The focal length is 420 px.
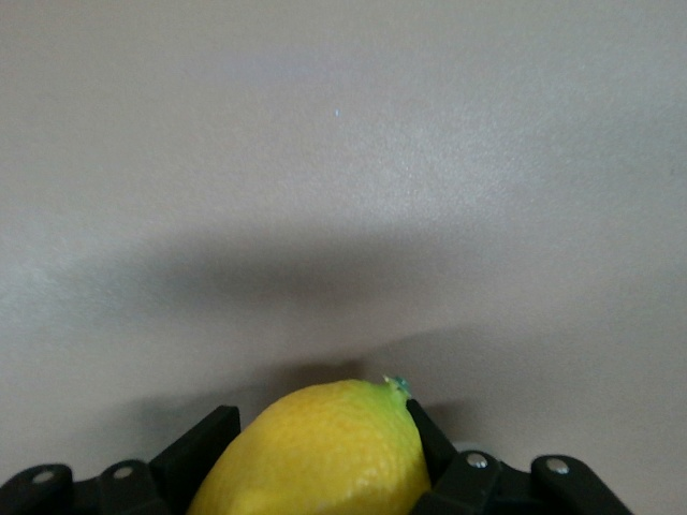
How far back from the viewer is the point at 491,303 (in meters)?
0.15

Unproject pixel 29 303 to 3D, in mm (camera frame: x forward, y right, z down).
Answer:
(160, -123, 17)

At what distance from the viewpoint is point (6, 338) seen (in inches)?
6.35

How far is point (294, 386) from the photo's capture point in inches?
6.28

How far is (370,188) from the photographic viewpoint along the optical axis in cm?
15.3

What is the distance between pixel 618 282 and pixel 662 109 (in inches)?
2.52

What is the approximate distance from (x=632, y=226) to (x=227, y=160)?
152 mm

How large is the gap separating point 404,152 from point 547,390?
0.342ft

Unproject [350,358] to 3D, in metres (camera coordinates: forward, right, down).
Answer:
(0.158, 0.002, 0.038)

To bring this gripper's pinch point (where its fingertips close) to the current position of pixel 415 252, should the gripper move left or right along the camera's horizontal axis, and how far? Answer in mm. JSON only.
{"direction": "right", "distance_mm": 37}

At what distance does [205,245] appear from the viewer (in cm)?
15.7

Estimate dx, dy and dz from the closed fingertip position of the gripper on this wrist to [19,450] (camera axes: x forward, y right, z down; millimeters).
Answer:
(0, -119, 16)

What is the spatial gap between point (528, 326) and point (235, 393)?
114mm

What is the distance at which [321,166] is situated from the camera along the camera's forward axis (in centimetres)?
15.3

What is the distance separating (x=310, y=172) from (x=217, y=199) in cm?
3.6

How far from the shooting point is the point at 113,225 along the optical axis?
157 mm

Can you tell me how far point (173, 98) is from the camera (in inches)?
6.04

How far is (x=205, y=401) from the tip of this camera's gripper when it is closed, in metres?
0.04

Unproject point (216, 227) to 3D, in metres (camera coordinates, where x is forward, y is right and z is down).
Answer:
(0.156, -0.049, -0.012)

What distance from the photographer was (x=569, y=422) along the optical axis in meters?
0.16

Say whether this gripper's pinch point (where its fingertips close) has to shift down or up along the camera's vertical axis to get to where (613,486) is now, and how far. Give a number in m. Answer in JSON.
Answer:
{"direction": "down", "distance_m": 0.027}

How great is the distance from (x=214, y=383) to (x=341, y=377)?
0.162 ft
